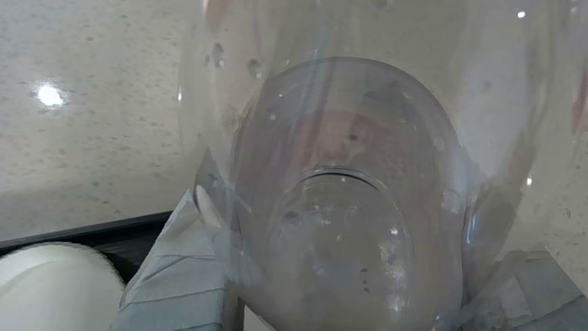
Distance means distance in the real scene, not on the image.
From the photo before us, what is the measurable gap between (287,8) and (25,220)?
20.0 centimetres

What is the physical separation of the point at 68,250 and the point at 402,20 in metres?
0.233

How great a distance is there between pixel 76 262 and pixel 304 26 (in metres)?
0.184

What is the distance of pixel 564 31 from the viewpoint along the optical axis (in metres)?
0.257

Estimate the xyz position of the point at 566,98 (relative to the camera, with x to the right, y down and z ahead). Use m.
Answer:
(0.160, -0.039, 0.243)

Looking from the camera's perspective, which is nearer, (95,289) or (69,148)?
(95,289)

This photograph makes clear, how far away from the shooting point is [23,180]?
248 millimetres

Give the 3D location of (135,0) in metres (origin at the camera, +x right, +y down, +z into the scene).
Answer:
(-0.107, -0.111, 0.283)

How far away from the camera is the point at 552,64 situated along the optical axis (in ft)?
0.821

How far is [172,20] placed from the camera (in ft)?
0.910

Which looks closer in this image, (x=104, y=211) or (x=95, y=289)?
(x=95, y=289)

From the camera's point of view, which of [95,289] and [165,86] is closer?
[95,289]

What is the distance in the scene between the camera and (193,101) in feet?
0.863

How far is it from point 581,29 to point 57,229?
0.335 metres

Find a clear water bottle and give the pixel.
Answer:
(378, 124)

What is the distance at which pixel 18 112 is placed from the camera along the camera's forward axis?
0.864 feet

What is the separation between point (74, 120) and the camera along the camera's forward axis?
0.260 metres

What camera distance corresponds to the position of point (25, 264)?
20.0cm
